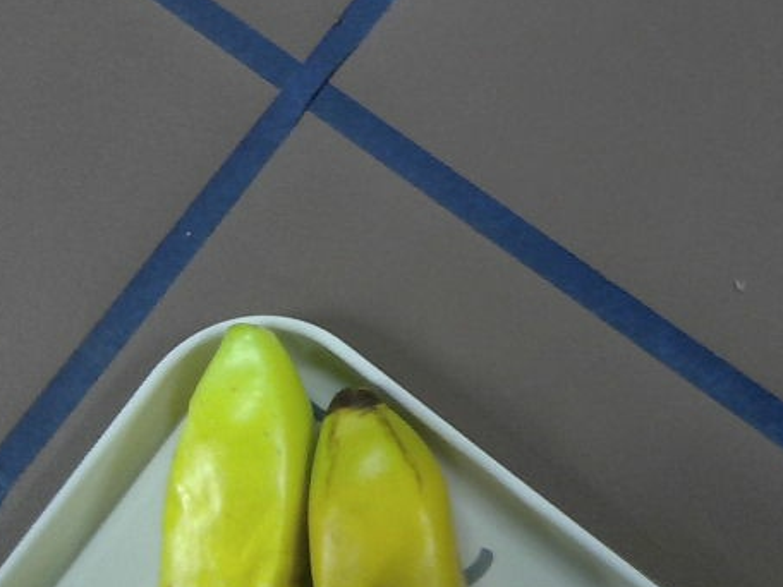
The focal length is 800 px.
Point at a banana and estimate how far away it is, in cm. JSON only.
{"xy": [385, 551], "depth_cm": 16.7}
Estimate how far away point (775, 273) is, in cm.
20.8
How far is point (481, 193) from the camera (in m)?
0.22
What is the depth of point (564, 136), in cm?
21.9
